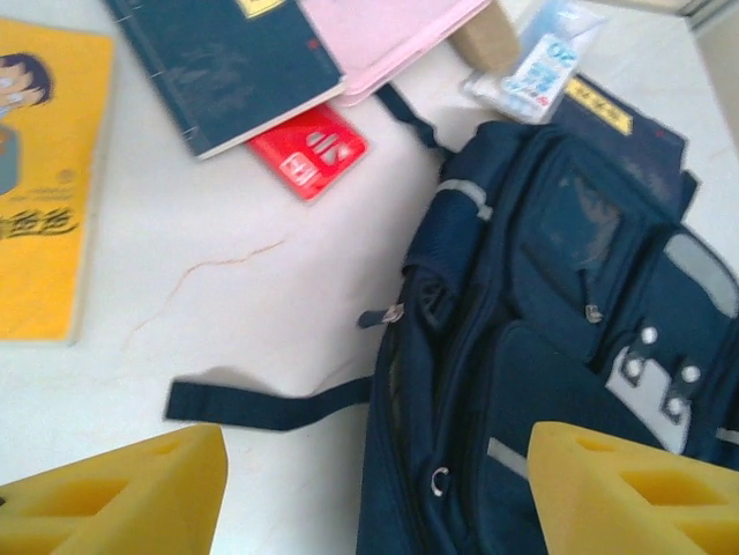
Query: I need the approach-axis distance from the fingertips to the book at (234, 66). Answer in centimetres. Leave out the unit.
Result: 30.2
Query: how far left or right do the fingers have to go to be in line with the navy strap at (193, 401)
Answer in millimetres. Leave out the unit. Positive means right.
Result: -119
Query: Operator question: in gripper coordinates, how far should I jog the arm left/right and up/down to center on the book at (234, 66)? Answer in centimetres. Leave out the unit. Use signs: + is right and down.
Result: -10.7, -6.1
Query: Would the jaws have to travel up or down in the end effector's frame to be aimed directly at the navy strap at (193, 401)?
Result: down
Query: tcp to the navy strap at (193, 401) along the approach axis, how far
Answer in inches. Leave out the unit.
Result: 6.1
